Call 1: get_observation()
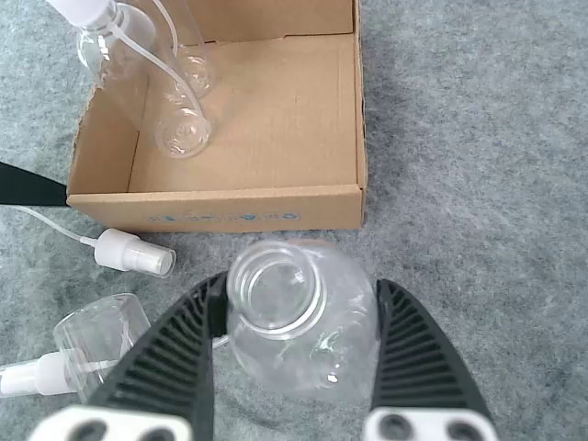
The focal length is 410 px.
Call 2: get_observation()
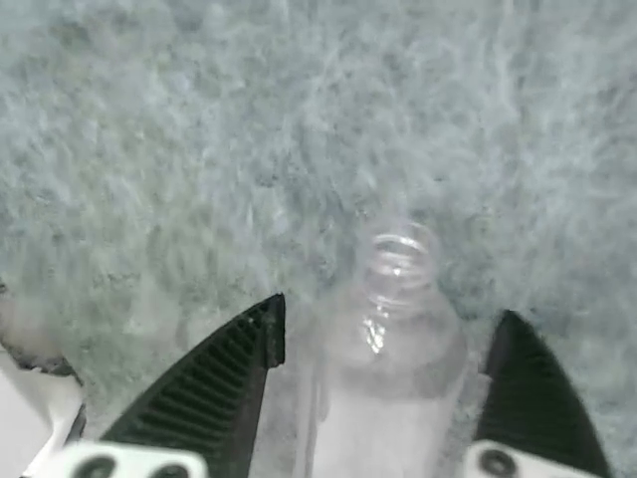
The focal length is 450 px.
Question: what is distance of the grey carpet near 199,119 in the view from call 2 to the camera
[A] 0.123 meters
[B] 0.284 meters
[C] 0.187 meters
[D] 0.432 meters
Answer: A

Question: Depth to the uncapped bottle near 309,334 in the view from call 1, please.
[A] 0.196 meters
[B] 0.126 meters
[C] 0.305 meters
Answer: B

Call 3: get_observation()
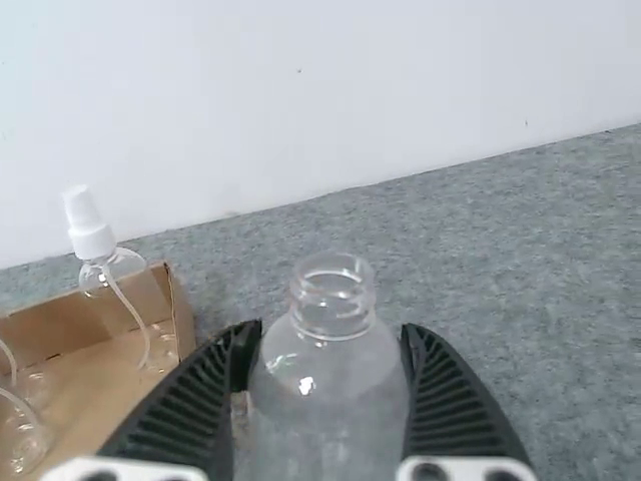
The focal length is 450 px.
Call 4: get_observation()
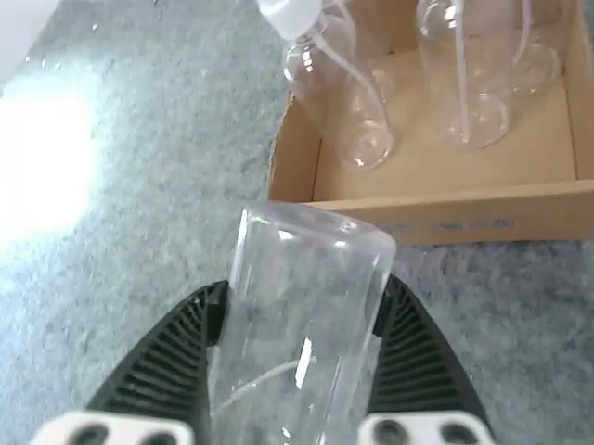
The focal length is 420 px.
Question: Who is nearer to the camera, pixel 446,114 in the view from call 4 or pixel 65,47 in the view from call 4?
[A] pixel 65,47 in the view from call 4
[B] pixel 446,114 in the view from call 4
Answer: B

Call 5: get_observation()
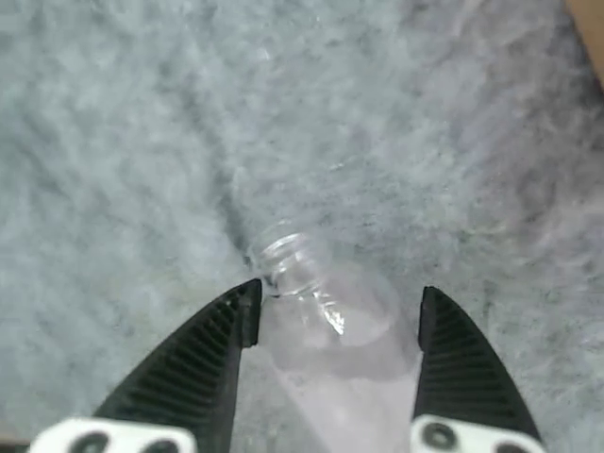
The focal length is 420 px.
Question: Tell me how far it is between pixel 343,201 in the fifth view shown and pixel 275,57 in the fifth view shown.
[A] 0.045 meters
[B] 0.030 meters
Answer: A

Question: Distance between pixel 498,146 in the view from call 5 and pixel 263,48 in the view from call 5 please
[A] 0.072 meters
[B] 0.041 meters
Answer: A

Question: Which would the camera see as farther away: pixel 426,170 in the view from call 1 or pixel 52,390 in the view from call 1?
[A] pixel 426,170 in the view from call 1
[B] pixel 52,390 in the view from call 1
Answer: A

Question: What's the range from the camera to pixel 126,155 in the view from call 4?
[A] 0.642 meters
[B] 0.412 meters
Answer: B

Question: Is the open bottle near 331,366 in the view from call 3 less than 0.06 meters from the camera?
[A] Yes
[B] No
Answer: B

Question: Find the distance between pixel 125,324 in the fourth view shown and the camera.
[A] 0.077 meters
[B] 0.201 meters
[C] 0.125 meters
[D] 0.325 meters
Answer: D

